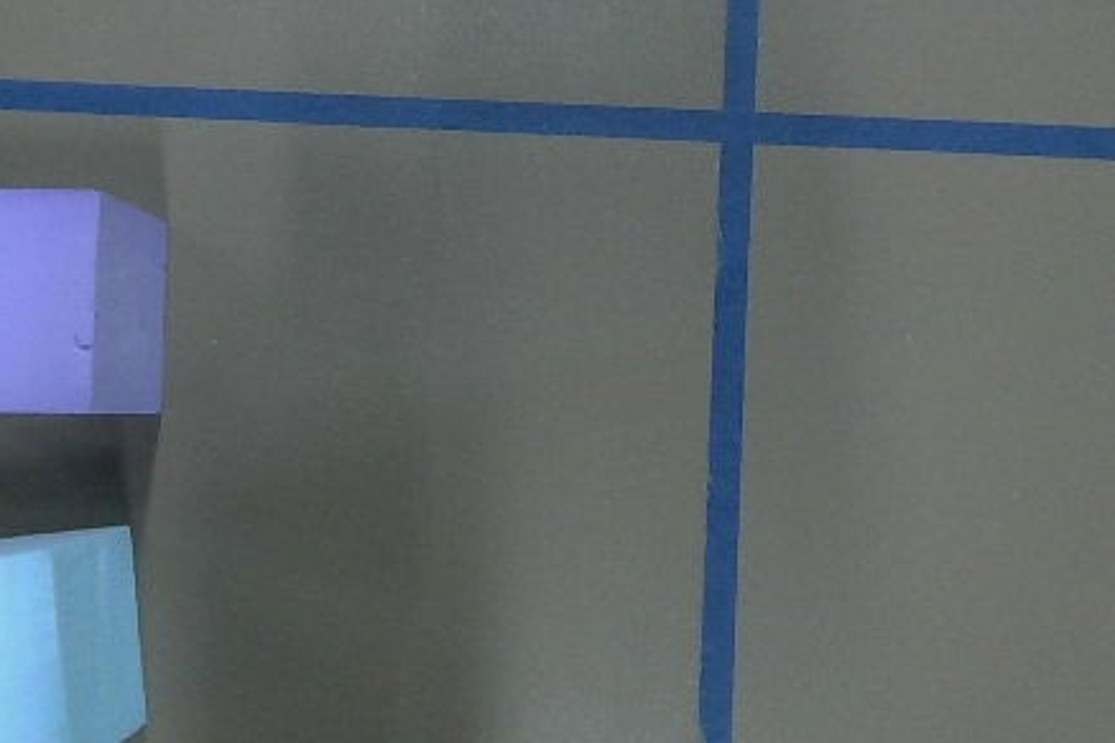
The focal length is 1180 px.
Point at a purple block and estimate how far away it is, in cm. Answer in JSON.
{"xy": [21, 297], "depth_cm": 31.6}
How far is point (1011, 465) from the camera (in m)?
0.36
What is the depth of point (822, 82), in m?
0.37
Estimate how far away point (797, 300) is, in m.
0.36
